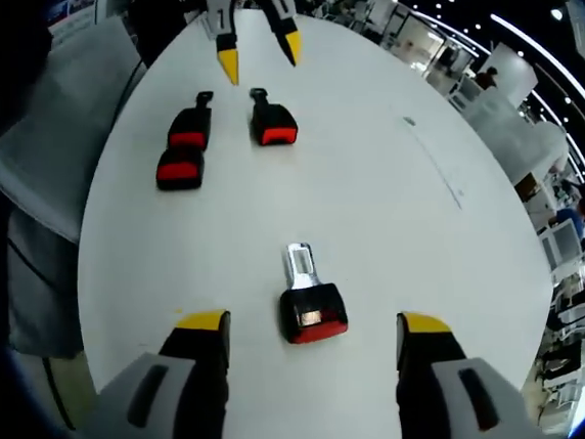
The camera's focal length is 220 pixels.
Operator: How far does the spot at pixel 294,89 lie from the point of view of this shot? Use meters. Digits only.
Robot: 0.367
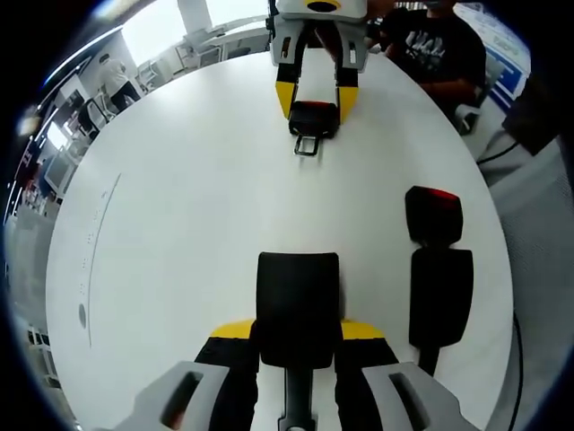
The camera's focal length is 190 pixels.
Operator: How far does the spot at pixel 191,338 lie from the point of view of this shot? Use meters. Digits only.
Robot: 0.126
